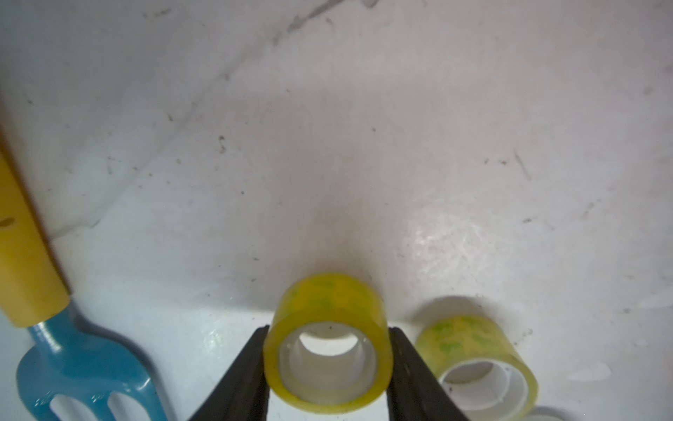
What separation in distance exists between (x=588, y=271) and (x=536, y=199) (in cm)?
3.8

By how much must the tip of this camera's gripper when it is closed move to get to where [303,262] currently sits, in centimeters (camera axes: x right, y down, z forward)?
(-1.2, -2.9, 0.4)

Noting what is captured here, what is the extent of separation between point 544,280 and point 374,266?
2.62 inches

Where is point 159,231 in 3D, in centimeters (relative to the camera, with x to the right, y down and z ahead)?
(-7.2, 0.9, 9.9)

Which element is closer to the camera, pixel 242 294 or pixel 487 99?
pixel 487 99

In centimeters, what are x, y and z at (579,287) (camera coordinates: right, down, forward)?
(9.8, 3.0, 9.3)

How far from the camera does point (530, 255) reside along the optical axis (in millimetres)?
91

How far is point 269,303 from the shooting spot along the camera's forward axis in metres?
0.11

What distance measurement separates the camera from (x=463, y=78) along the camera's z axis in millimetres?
73

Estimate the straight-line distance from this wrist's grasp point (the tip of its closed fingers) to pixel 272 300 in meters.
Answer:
0.03

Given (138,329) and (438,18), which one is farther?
(138,329)

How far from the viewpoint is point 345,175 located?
0.09m

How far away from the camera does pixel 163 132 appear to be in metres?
0.09

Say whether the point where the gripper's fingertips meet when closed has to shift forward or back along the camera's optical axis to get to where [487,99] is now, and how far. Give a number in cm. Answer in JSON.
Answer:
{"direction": "back", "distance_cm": 2.1}

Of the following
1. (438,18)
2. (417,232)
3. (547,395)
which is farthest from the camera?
(547,395)

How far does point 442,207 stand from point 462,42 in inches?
1.93

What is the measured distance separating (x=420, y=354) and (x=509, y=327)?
0.04 meters

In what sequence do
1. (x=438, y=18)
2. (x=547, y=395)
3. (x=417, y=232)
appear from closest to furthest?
(x=438, y=18) < (x=417, y=232) < (x=547, y=395)

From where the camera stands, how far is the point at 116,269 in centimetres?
10.7

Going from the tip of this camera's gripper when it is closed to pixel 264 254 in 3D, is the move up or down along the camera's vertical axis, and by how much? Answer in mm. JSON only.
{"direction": "up", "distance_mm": 32}

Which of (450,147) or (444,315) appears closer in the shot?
(450,147)

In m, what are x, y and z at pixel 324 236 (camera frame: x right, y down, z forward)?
(-0.003, 0.011, 0.095)

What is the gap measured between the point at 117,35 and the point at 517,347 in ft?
0.63

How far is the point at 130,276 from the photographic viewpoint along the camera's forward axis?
0.11 m

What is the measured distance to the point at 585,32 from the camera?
0.221 feet

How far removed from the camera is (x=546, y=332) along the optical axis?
10.2cm
